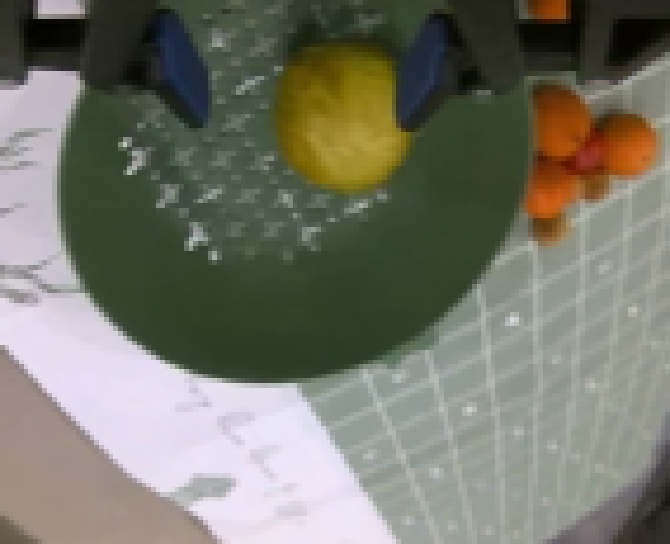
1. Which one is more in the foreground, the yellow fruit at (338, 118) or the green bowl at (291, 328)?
yellow fruit
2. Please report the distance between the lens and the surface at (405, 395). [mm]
437
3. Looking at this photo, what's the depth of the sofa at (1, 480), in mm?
355
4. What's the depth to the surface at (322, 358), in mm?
268
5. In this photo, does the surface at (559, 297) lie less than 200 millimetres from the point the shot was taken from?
No
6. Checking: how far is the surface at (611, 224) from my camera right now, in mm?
398
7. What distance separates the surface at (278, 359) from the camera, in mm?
263
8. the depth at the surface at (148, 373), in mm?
338
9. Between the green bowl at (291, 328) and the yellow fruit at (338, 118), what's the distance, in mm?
111
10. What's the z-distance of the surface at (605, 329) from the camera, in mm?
488
